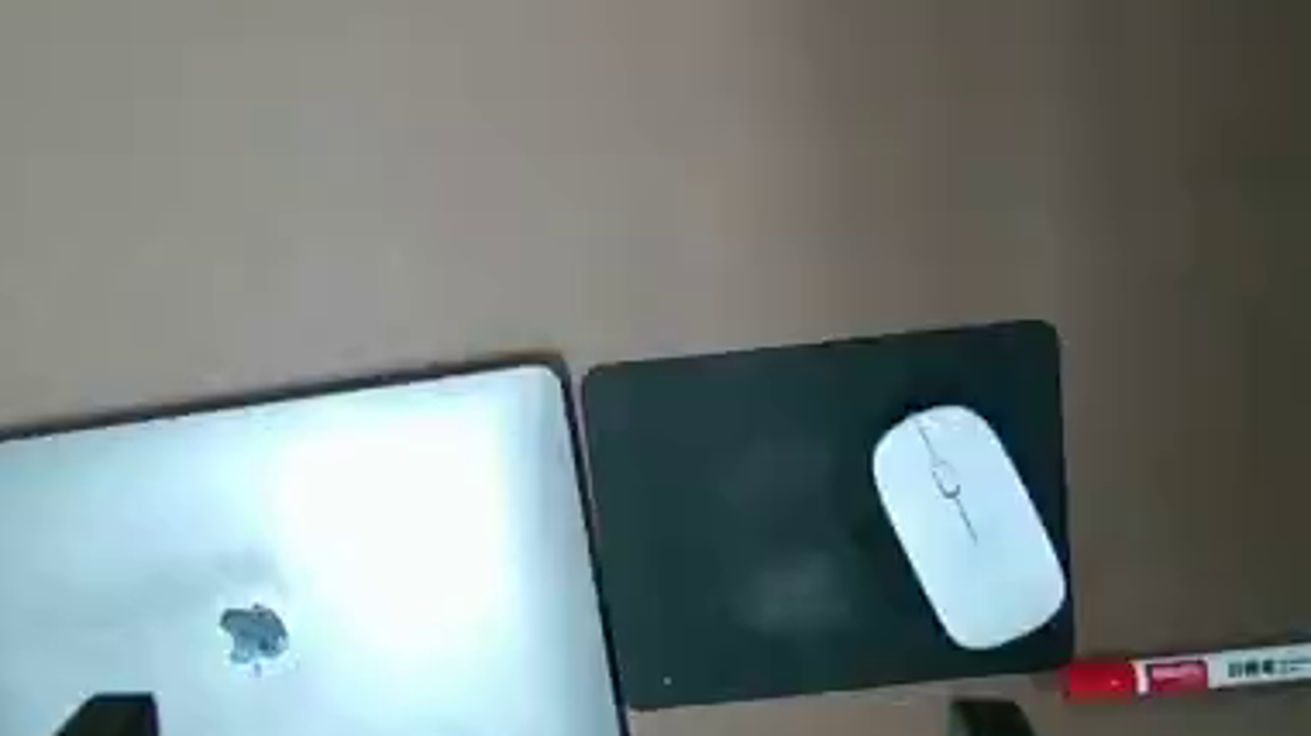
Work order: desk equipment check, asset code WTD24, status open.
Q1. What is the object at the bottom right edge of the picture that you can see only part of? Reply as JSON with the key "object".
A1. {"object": "red and white marker"}

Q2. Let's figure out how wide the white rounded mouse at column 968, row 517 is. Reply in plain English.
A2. Side to side, the width of the white rounded mouse at column 968, row 517 is about 5.9 cm.

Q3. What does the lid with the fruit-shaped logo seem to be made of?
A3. Silver-coloured metal

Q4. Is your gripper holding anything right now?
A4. No, my gripper is open and isn't holding anything.

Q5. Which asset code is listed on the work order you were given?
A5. WTD24

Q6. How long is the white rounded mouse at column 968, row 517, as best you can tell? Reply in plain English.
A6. From one end to the other, the white rounded mouse at column 968, row 517 is roughly 11.2 cm.

